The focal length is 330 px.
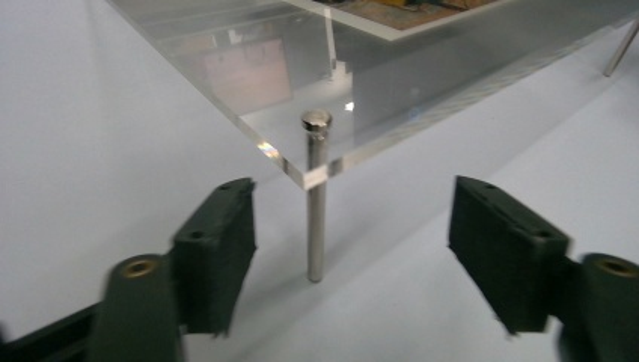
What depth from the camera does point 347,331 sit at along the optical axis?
0.118m

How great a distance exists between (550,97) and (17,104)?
31.8 centimetres

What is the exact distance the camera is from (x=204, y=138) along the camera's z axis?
16.2 cm

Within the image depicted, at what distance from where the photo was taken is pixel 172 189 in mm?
143

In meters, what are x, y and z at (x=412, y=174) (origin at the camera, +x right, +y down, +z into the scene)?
(0.047, -0.004, 0.167)

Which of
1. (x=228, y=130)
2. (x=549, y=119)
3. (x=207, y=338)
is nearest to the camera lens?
(x=207, y=338)

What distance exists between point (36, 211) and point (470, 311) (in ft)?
0.580

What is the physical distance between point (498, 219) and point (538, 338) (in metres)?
0.070

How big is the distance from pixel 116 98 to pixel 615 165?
28.6 cm

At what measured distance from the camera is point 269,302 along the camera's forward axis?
0.120 m

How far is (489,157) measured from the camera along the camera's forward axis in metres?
0.182

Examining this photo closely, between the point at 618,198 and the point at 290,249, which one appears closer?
the point at 290,249

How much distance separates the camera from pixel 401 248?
0.141m

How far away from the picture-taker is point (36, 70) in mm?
175

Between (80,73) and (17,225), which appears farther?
(80,73)

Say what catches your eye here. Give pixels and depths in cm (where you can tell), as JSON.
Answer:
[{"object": "acrylic plate", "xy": [421, 68]}, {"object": "corner pin", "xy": [315, 204], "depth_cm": 10.3}]

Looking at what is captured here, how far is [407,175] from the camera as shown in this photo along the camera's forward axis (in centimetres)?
16.6

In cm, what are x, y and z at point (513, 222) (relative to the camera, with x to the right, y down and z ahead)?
(4.3, 0.9, 7.2)
